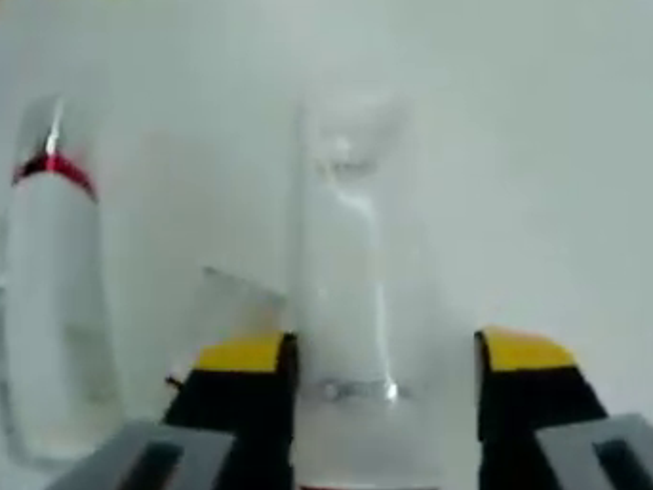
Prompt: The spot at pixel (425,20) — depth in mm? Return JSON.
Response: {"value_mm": 179}

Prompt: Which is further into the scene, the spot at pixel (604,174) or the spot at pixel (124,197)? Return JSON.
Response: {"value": "spot at pixel (124,197)"}

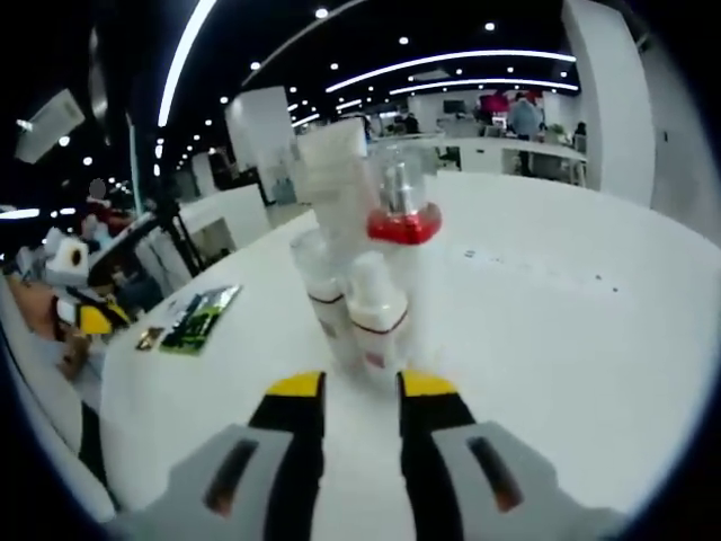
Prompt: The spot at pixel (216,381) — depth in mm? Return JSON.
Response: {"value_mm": 201}

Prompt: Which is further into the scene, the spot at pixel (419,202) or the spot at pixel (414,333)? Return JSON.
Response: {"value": "spot at pixel (414,333)"}

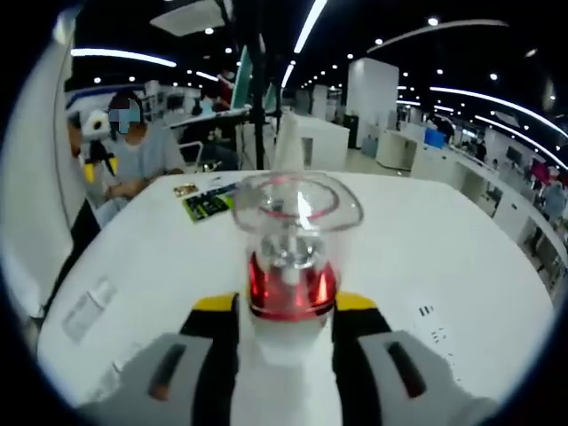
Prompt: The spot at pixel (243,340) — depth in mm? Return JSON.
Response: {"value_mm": 153}

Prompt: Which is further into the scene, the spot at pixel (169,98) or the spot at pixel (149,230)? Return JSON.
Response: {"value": "spot at pixel (169,98)"}

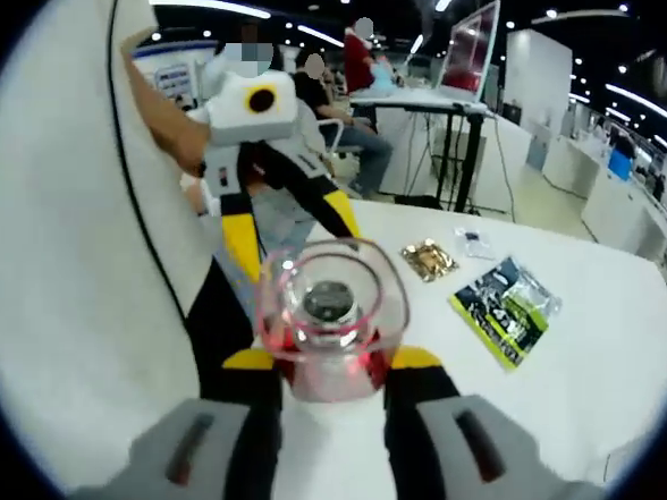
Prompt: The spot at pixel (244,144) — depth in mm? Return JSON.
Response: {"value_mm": 179}

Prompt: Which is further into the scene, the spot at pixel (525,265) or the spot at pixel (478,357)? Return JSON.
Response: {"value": "spot at pixel (525,265)"}

